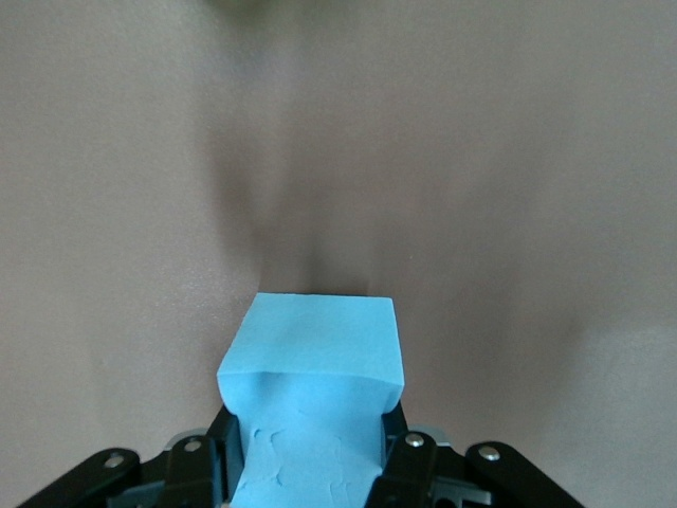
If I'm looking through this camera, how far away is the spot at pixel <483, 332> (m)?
0.196

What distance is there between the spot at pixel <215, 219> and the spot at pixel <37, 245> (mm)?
72

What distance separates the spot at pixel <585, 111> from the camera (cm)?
16.0

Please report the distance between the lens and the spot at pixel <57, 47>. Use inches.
5.4

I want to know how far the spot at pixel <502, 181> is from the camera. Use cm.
16.8

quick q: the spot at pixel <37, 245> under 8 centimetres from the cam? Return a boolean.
false

